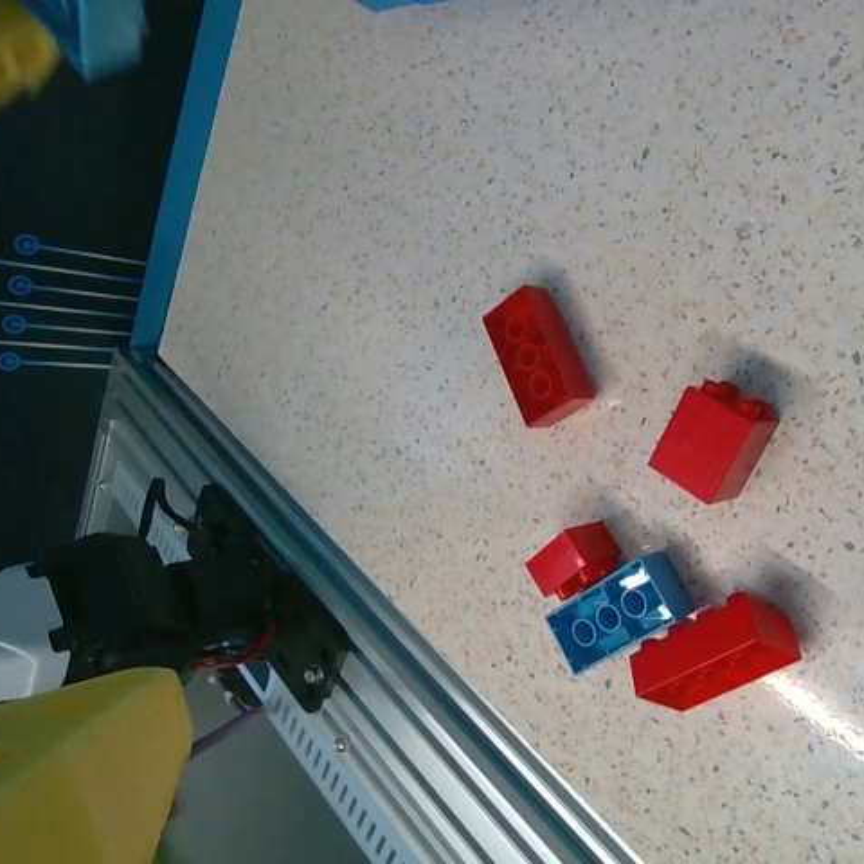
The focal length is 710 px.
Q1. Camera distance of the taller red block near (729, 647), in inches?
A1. 10.8in.

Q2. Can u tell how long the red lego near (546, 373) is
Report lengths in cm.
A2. 6.6cm.

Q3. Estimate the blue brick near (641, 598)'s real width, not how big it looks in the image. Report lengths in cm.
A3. 3.1cm.

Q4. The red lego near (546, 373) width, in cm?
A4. 3.6cm.

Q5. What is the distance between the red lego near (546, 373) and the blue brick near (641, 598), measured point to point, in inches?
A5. 4.5in.

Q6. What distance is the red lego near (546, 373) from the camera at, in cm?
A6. 34.1cm.

